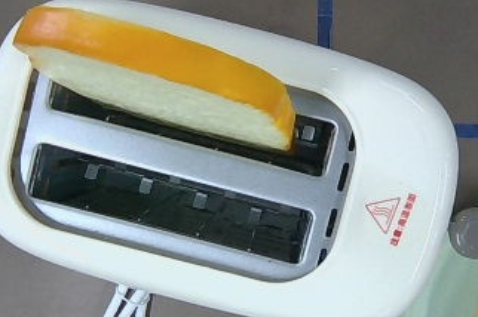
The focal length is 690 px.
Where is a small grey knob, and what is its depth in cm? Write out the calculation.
Pixel: (474, 228)
Opposite edges: (475, 208), (475, 258)
Size in the image = 258 - 208 = 50 px
Physical size ~ 2.4 cm
Distance = focal length * physical size / size in the image = 690 * 2.4 / 50 = 33.1 cm
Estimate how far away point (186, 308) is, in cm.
49.4
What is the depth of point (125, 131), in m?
0.32
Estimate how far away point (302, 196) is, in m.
0.32
